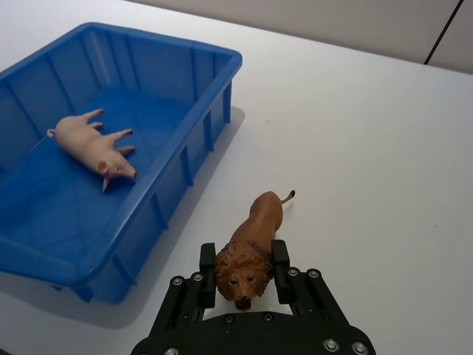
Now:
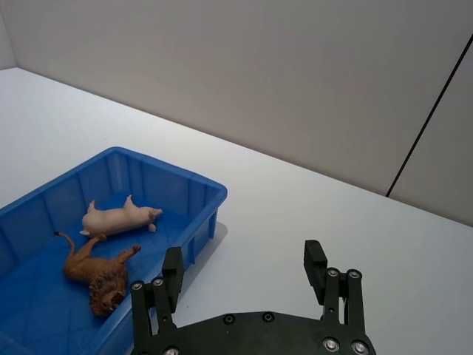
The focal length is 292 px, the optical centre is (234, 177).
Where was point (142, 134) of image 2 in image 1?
[122, 22]
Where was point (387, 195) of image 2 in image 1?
[426, 63]
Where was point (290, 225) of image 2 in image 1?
[317, 102]
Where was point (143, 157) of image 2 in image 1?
[127, 30]
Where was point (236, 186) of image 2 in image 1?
[246, 67]
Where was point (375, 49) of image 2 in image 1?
out of view
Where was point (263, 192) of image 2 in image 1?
[279, 70]
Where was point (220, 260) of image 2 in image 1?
[242, 145]
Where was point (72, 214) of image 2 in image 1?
[55, 112]
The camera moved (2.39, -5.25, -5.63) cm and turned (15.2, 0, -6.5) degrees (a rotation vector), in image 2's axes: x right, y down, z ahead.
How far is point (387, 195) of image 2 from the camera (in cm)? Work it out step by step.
In image 1: (426, 63)
Lens distortion: small
Without the rotation = (426, 63) rotated by (-15.2, 0, 6.5) degrees = (422, 166)
Shift in x = 422 - 387 = 35 px
Pixels from centre = 422 - 234 = 188 px
Depth = (focal length × move right - pixels from centre × move ahead) / shift = (292 × 2.39 - 188 × (-5.63)) / 35 = (697.88 - (-1058.44)) / 35 = 1756.32 / 35 = 50.2 cm
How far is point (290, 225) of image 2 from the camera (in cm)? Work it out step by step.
In image 1: (317, 102)
Lens distortion: small
Without the rotation = (317, 102) rotated by (-15.2, 0, 6.5) degrees = (318, 190)
Shift in y = 190 - 225 = -35 px
Pixels from centre = 190 - 177 = 13 px
Depth = (focal length × move down - pixels from centre × move ahead) / shift = (292 × (-5.25) - 13 × (-5.63)) / (-35) = (-1533 - (-73.19)) / (-35) = -1459.81 / (-35) = 41.7 cm
